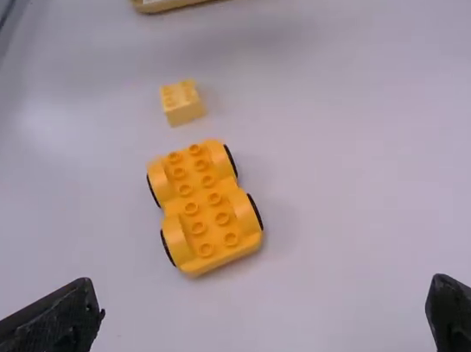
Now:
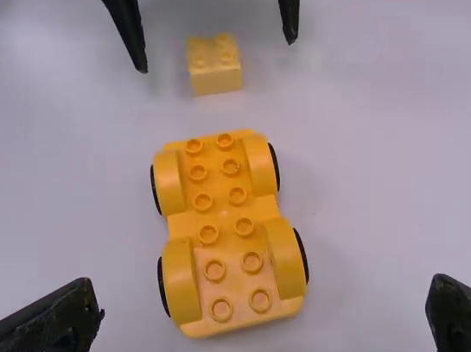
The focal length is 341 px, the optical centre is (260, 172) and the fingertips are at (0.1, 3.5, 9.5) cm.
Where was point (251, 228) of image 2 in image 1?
[219, 198]
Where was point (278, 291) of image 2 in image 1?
[242, 232]
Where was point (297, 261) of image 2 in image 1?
[251, 211]
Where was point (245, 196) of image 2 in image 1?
[212, 180]
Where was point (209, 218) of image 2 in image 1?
[190, 198]
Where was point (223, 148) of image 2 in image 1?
[194, 154]
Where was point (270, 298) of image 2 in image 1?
[237, 237]
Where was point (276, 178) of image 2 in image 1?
[232, 165]
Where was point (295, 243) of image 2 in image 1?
[248, 201]
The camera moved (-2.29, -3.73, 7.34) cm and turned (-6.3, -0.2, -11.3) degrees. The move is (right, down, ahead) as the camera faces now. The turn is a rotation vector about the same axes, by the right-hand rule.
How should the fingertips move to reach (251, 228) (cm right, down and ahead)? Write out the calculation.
In image 1: (219, 198)
Lens distortion: small
Corrected for the turn = (219, 198) rotated by (6.3, 0.2, 11.3) degrees = (220, 152)
Disparity in y = 152 - 228 = -76 px
Pixels from centre = 152 - 172 = -20 px
Depth = (focal length · move down - pixels from centre · move ahead) / disparity = (341 · (-3.73) - (-20) · 7.34) / (-76) = (-1271.93 - (-146.8)) / (-76) = -1125.13 / (-76) = 14.8 cm
Right of the camera = (x - centre x) · depth / focal length = (251 - 260) · 14.8 / 341 = -0.4 cm
Down from the camera = (y - centre y) · depth / focal length = (228 - 172) · 14.8 / 341 = 2.4 cm
Offset = (right, down, depth) - fingertips = (-0.4, 2.4, 14.8) - (0.1, 3.5, 9.5) = (-0.5, -1.1, 5.3) cm
Between the fingers? no
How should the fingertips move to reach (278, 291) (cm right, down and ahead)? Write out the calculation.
In image 1: (242, 232)
Lens distortion: small
Corrected for the turn = (242, 232) rotated by (6.3, 0.2, 11.3) degrees = (236, 190)
Disparity in y = 190 - 291 = -101 px
Pixels from centre = 190 - 172 = 18 px
Depth = (focal length · move down - pixels from centre · move ahead) / disparity = (341 · (-3.73) - 18 · 7.34) / (-101) = (-1271.93 - 132.12) / (-101) = -1404.05 / (-101) = 13.9 cm
Right of the camera = (x - centre x) · depth / focal length = (278 - 260) · 13.9 / 341 = 0.7 cm
Down from the camera = (y - centre y) · depth / focal length = (291 - 172) · 13.9 / 341 = 4.9 cm
Offset = (right, down, depth) - fingertips = (0.7, 4.9, 13.9) - (0.1, 3.5, 9.5) = (0.6, 1.4, 4.4) cm
Between the fingers? no
